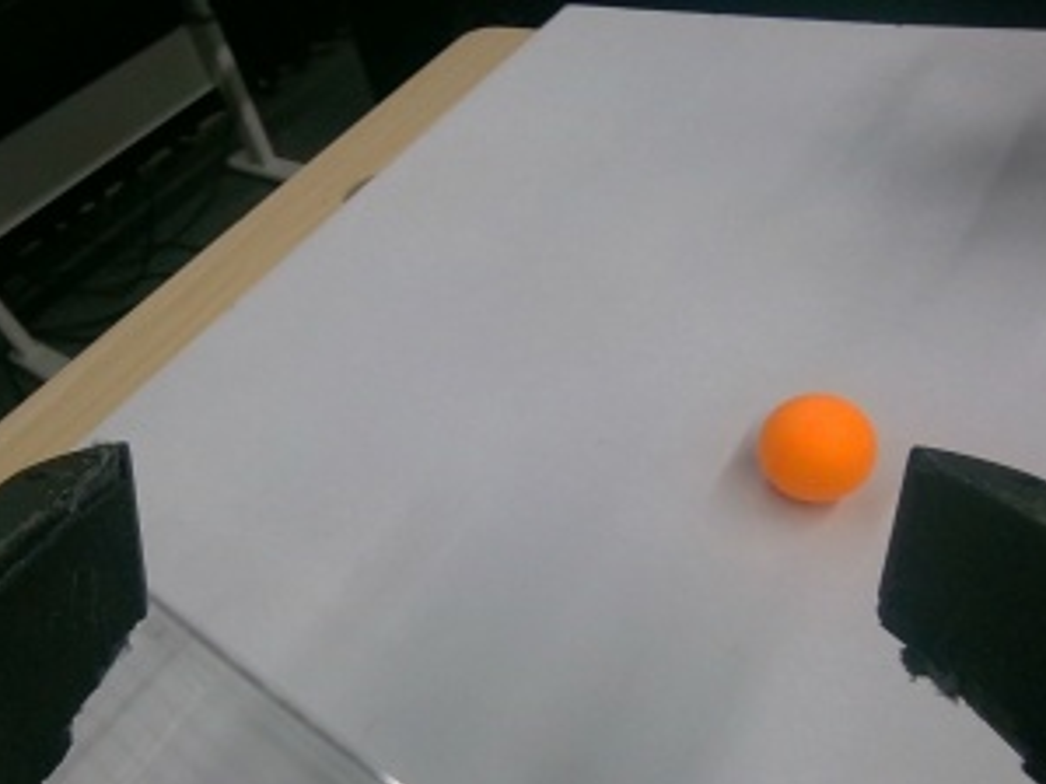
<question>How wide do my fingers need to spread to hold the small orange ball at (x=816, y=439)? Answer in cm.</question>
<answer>3.9 cm.</answer>
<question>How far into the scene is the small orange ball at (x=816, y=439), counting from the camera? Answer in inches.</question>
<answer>10.6 in.</answer>
